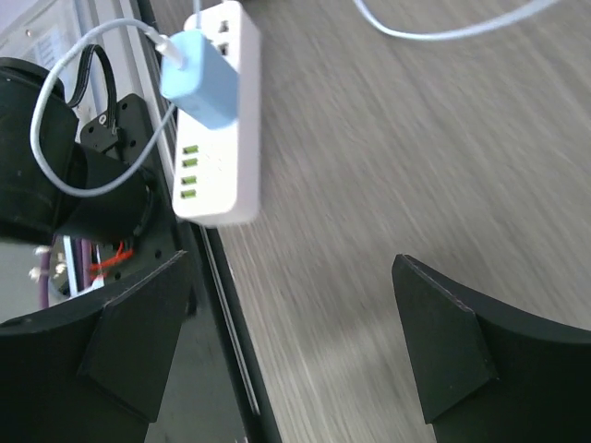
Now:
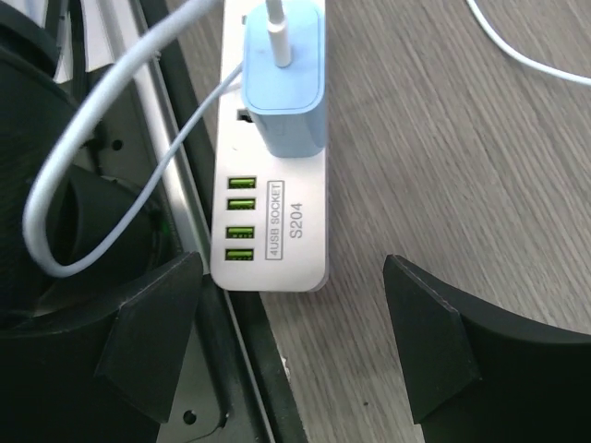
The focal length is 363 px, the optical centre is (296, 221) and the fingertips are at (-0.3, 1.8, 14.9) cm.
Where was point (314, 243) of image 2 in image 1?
[230, 180]
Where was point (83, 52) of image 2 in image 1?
[113, 89]
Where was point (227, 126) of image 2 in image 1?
[184, 118]
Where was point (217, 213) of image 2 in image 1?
[177, 170]
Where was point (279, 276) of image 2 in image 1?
[210, 204]
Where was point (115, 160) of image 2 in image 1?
[131, 152]
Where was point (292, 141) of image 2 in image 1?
[207, 115]
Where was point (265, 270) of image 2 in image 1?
[202, 201]
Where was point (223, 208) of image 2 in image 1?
[179, 166]
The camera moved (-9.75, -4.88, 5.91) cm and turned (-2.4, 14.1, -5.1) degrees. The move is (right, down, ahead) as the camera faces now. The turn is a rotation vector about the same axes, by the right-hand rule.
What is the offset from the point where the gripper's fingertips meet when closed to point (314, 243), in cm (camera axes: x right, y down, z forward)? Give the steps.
Match in image 1: (230, 180)
Lens distortion: small
Corrected for the turn = (230, 180) rotated by (2.4, -14.1, 5.1) degrees = (136, 150)
Parallax in x = 136 − 314 = -178 px
Pixels from centre = 136 − 296 = -160 px
Depth = (focal length × move right − pixels from centre × move ahead) ÷ parallax = (363 × (-9.75) − (-160) × 5.91) ÷ (-178) = (-3539.25 − (-945.6)) ÷ (-178) = -2593.65 ÷ (-178) = 14.6 cm
Right of the camera = (x − centre x) × depth ÷ focal length = (314 − 296) × 14.6 ÷ 363 = 0.7 cm
Down from the camera = (y − centre y) × depth ÷ focal length = (243 − 221) × 14.6 ÷ 363 = 0.9 cm
Offset = (right, down, depth) − fingertips = (0.7, 0.9, 14.6) − (-0.3, 1.8, 14.9) = (1.0, -0.9, -0.3) cm
Between the fingers? yes
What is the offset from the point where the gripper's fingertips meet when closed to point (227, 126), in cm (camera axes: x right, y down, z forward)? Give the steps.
Match in image 1: (184, 118)
Lens distortion: small
Corrected for the turn = (184, 118) rotated by (2.4, -14.1, 5.1) degrees = (86, 73)
Parallax in x = 86 − 227 = -141 px
Pixels from centre = 86 − 296 = -210 px
Depth = (focal length × move right − pixels from centre × move ahead) ÷ parallax = (363 × (-9.75) − (-210) × 5.91) ÷ (-141) = (-3539.25 − (-1241.1)) ÷ (-141) = -2298.15 ÷ (-141) = 16.3 cm
Right of the camera = (x − centre x) × depth ÷ focal length = (227 − 296) × 16.3 ÷ 363 = -3.1 cm
Down from the camera = (y − centre y) × depth ÷ focal length = (126 − 221) × 16.3 ÷ 363 = -4.3 cm
Offset = (right, down, depth) − fingertips = (-3.1, -4.3, 16.3) − (-0.3, 1.8, 14.9) = (-2.8, -6.1, 1.4) cm
Between the fingers? no
